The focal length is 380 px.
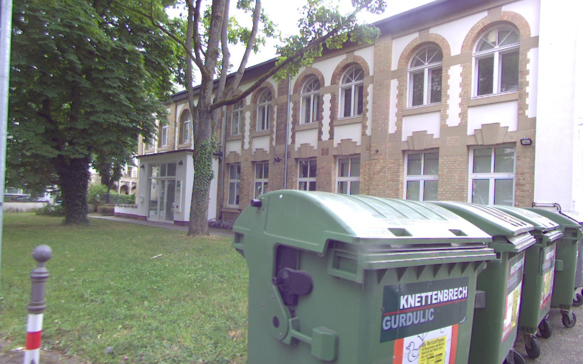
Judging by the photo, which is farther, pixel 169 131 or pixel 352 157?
pixel 169 131

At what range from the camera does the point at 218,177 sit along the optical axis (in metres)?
20.2

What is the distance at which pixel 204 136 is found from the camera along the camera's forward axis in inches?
454

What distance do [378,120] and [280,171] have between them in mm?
5077

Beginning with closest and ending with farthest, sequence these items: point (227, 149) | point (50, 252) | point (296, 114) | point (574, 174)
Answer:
1. point (50, 252)
2. point (574, 174)
3. point (296, 114)
4. point (227, 149)

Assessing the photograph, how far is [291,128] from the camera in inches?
657

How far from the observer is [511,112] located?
11.0 m

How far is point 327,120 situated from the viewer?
15.4 m

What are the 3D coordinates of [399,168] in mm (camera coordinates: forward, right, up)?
(13258, 3731, 455)

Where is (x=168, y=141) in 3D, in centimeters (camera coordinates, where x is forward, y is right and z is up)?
(2397, -795, 253)

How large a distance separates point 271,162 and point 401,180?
6.39 m

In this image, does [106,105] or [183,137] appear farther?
[183,137]

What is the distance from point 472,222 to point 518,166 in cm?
987

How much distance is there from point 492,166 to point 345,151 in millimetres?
4962

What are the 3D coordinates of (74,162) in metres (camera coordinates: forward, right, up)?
(14.80, -8.82, 0.79)

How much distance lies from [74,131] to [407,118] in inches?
459

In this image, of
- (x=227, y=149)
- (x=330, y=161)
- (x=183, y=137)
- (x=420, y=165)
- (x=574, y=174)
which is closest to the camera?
(x=574, y=174)

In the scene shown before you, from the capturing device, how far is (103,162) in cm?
2155

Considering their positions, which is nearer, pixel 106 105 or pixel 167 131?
pixel 106 105

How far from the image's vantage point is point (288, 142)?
660 inches

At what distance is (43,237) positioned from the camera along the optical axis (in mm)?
8745

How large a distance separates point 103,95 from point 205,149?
5120mm

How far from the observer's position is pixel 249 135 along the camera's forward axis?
18732 millimetres
